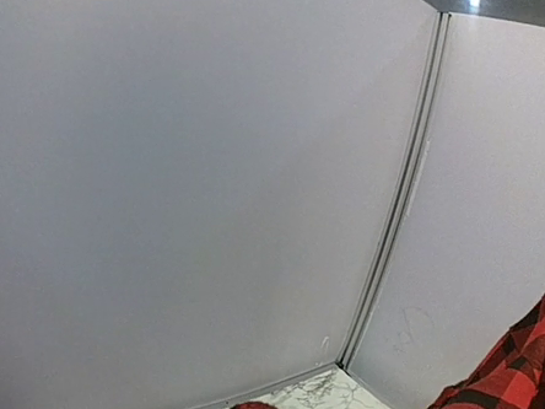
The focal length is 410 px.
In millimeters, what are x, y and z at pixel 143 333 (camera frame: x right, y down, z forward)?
(-219, 220, 657)

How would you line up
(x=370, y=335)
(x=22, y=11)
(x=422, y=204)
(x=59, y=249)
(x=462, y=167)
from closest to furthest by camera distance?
(x=22, y=11)
(x=59, y=249)
(x=462, y=167)
(x=422, y=204)
(x=370, y=335)

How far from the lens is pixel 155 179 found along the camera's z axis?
1.917 feet

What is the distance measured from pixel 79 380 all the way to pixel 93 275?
20.5cm

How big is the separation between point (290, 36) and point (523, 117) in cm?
51.7

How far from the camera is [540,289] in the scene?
2.362 feet

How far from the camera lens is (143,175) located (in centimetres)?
56.8

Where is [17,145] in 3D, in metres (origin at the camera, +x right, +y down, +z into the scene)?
(-0.314, -0.076, 0.443)

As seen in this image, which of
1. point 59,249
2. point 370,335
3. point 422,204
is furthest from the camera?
point 370,335

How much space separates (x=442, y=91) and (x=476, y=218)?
11.96 inches

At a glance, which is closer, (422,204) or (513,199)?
(513,199)

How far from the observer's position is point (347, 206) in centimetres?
88.2

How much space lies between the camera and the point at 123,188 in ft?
1.823

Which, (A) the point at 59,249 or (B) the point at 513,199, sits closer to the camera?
(A) the point at 59,249

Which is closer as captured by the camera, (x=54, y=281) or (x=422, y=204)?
(x=54, y=281)

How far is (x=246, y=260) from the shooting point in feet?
2.457

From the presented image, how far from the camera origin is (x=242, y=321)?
798 millimetres

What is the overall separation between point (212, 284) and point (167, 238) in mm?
138

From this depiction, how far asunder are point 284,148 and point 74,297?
16.75 inches

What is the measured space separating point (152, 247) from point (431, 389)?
0.757m

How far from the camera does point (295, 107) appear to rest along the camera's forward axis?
702 mm

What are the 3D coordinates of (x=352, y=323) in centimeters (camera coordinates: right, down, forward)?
(22.0, 31.9, 107.4)

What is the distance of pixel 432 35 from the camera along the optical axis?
88.4 centimetres
